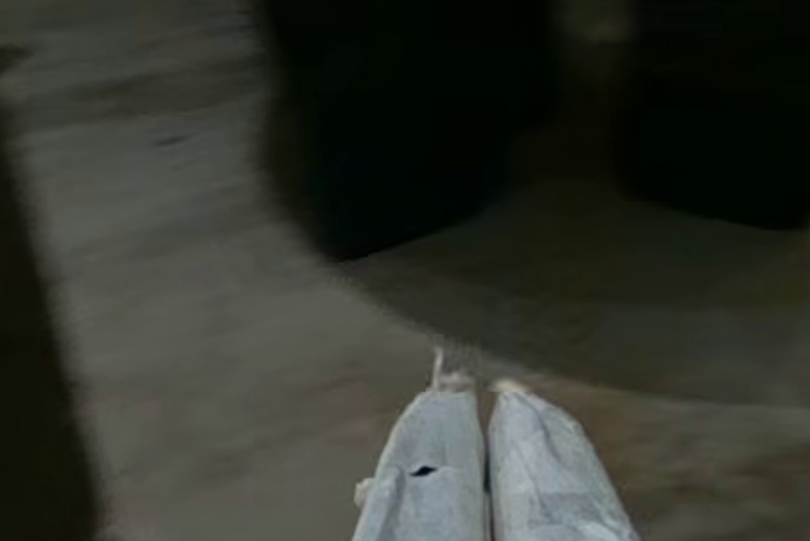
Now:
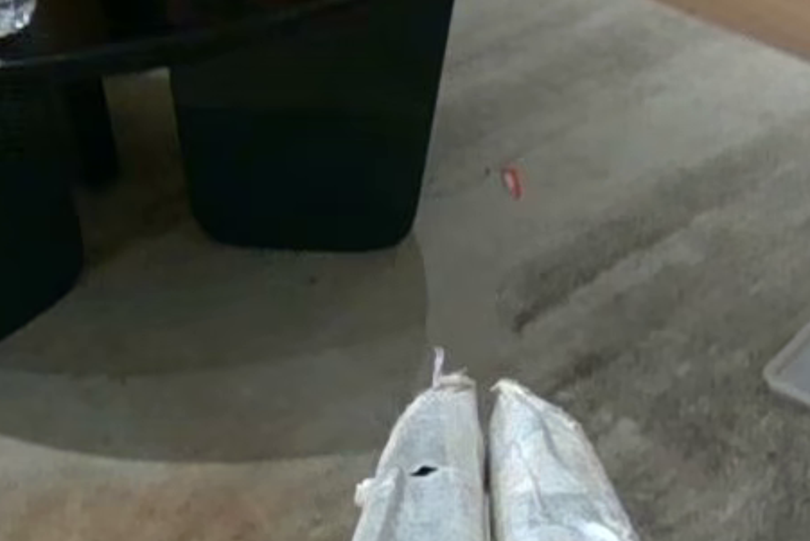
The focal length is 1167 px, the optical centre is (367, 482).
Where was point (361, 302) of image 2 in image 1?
[755, 273]
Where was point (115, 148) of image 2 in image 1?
[547, 93]
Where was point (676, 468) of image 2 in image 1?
out of view
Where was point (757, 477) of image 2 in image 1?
out of view
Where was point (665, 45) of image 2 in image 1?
out of view
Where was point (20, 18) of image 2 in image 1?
out of view
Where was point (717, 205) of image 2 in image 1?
out of view
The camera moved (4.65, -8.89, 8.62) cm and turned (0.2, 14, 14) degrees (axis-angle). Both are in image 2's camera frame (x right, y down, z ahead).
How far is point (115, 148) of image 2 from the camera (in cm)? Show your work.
Match in image 1: (547, 93)
Lens distortion: small
Without the rotation = (547, 93) rotated by (-0.2, -14, -14) degrees = (164, 99)
Parallax in x = 164 - 115 = 49 px
Pixels from centre = 164 - 367 = -203 px
Depth = (focal length · move right - pixels from centre · move ahead) / parallax = (1167 · 4.65 - (-203) · 8.62) / 49 = (5426.55 - (-1749.86)) / 49 = 7176.41 / 49 = 146.5 cm
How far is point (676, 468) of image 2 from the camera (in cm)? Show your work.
Match in image 1: out of view, so can't triangulate
Depth by eye ≈ 104.6 cm
